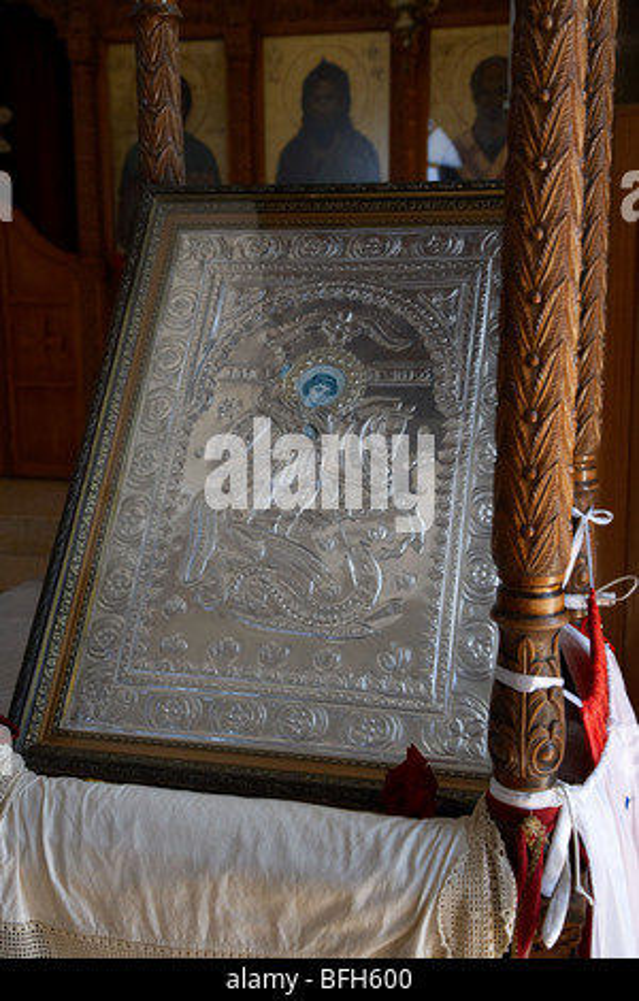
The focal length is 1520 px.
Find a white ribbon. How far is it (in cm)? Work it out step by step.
Location: (586, 537)
Endpoints: (565, 586), (593, 507)
Span in pixels = sqrt((593 - 565)**2 + (586 - 507)**2) = 84 px
Real span ~ 10.5 cm
Depth = focal length * real span / span in pixels = 1520 * 10.5 / 84 = 190.0 cm
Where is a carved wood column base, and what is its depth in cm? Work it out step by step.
Location: (527, 710)
Endpoints: (525, 791), (529, 593)
Span in pixels = sqrt((529 - 525)**2 + (791 - 593)**2) = 198 px
Real span ~ 19.1 cm
Depth = focal length * real span / span in pixels = 1520 * 19.1 / 198 = 146.6 cm
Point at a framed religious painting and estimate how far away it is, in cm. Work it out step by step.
Location: (282, 505)
Endpoints: (209, 786), (358, 190)
Span in pixels = sqrt((358 - 209)**2 + (786 - 190)**2) = 614 px
Real span ~ 75.3 cm
Depth = focal length * real span / span in pixels = 1520 * 75.3 / 614 = 186.4 cm
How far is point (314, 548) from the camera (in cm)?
183.8
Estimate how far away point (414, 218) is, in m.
1.978
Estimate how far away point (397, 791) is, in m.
1.597
